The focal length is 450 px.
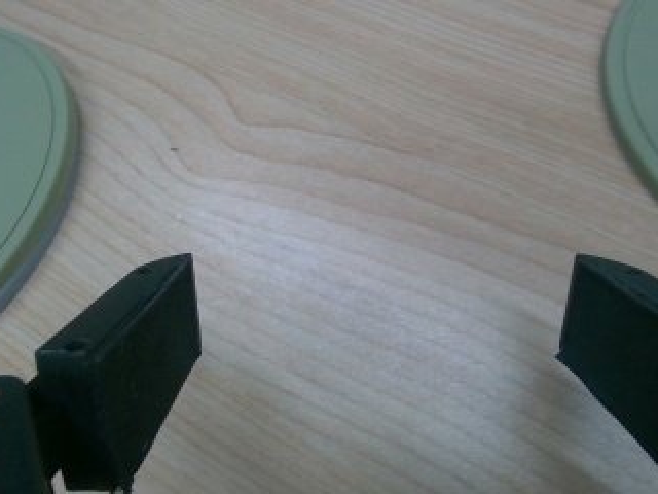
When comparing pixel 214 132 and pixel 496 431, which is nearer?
pixel 496 431

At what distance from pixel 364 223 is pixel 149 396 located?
0.078m

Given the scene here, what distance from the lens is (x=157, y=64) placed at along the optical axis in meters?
0.176

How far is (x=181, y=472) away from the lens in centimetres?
11.2

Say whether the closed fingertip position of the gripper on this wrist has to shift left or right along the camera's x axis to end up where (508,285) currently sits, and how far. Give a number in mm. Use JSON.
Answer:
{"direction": "right", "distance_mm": 36}

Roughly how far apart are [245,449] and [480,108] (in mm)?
124

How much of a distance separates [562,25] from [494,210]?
8.1 centimetres

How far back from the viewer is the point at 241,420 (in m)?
0.115

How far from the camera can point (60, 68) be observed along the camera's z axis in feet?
0.601

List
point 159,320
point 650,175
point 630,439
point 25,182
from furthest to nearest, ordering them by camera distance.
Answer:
point 25,182
point 650,175
point 630,439
point 159,320

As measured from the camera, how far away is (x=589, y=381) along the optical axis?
0.086 metres

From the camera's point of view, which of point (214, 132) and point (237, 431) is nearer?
point (237, 431)

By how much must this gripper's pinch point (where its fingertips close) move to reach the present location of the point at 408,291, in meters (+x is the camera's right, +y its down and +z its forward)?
(0.010, 0.006, 0.011)

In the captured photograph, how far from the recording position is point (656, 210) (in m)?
0.121

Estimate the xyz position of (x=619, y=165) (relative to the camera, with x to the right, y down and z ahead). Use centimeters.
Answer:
(8.6, -2.4, 12.9)

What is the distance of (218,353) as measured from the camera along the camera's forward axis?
0.404 feet

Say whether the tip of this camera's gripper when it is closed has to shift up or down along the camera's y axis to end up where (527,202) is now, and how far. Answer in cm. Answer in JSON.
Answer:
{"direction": "up", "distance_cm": 1.9}

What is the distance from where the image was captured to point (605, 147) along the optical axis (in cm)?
13.2

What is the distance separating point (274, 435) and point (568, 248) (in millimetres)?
93

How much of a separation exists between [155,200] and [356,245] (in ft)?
0.226

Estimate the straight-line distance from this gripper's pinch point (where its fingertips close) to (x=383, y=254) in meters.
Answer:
0.017

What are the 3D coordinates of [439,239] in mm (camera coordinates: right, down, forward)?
(32, -2, 128)

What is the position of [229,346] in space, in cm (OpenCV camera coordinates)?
(-2.7, 2.7, 12.3)

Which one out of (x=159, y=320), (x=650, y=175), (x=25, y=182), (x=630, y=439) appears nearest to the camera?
(x=159, y=320)

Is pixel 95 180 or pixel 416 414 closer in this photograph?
pixel 416 414

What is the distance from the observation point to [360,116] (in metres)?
0.151

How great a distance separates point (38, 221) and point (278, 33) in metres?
0.108
